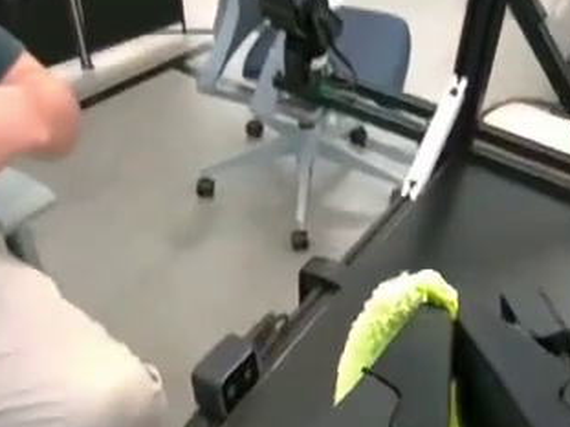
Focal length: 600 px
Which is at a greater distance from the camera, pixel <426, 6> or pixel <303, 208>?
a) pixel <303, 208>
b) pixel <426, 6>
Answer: b
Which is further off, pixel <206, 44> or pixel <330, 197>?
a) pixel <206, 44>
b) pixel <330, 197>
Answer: a
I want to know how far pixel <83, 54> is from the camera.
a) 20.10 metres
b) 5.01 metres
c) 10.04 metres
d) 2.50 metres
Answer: d
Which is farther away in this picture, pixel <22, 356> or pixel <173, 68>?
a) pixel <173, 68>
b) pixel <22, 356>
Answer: a
